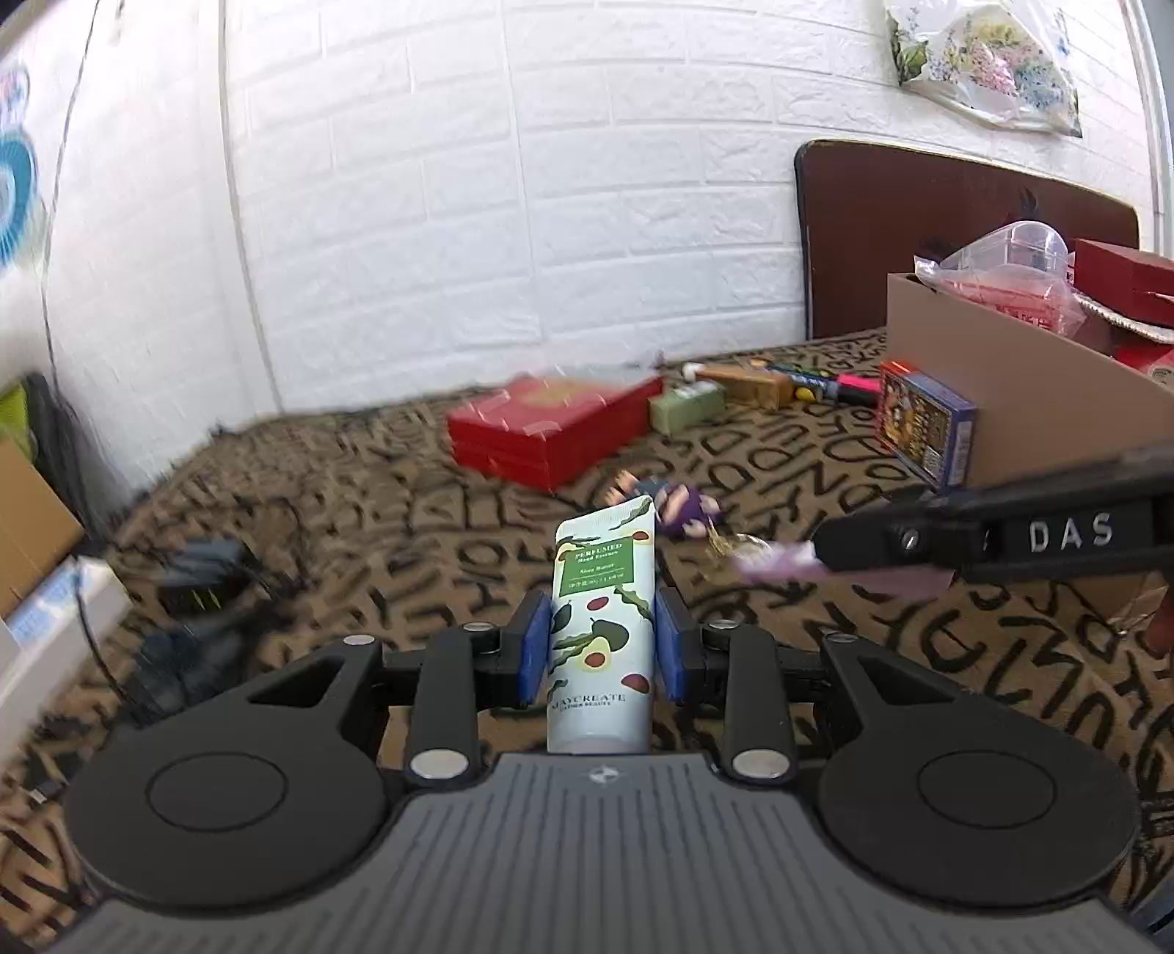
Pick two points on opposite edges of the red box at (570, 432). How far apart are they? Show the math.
Real size ≈ 13.9 cm
Edges: (449, 434), (645, 432)
Size in pixels = √((645 - 449)² + (434 - 432)²) = 196 px
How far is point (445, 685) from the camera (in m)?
0.080
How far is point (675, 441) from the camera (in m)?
0.386
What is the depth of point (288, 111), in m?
0.362
